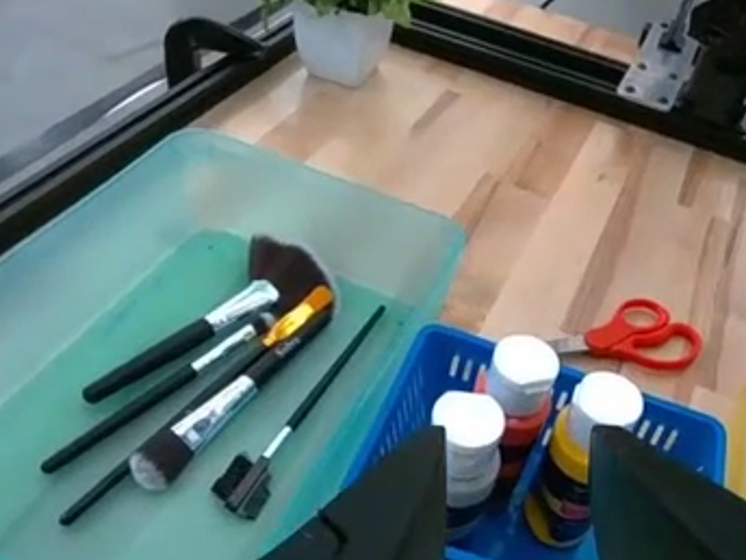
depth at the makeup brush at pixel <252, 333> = 393 mm
